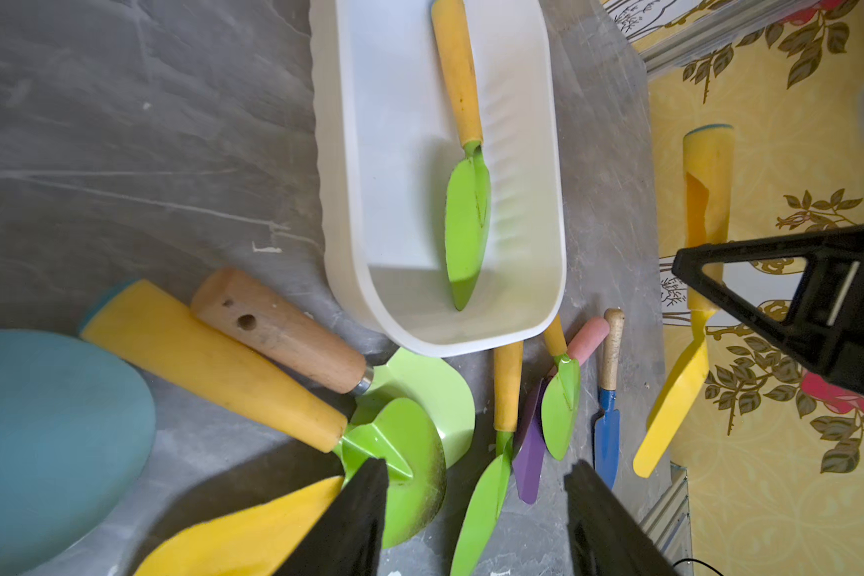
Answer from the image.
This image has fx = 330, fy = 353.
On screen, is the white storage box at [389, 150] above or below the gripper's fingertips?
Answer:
above
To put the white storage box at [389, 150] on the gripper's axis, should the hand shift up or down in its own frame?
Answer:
up
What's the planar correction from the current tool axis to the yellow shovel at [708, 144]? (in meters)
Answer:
0.135m to the right / 0.072m up
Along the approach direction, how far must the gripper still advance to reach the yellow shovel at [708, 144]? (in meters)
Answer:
0.140m
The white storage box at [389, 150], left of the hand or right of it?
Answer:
left
